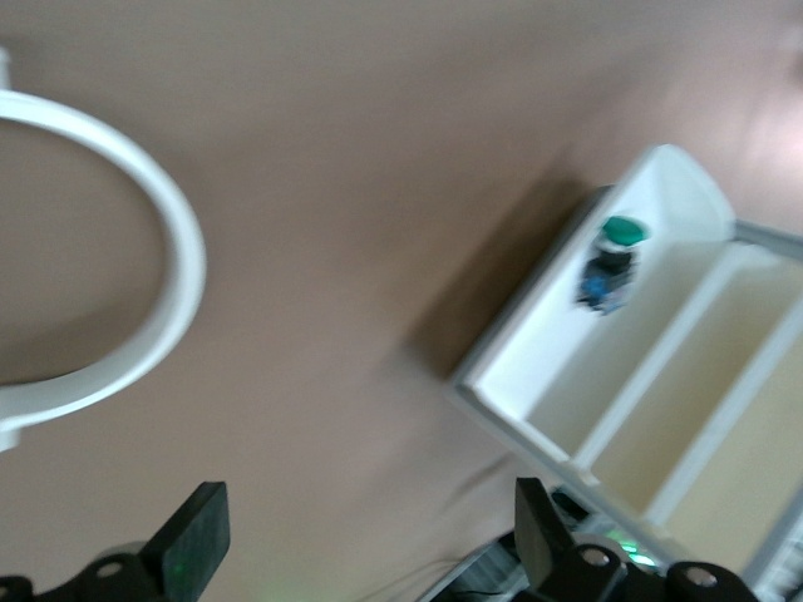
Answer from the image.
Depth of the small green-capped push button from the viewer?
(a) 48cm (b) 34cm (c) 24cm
(a) 48cm
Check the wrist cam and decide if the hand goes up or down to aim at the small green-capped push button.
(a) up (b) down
(a) up
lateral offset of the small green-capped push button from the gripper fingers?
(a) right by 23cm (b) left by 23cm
(a) right by 23cm
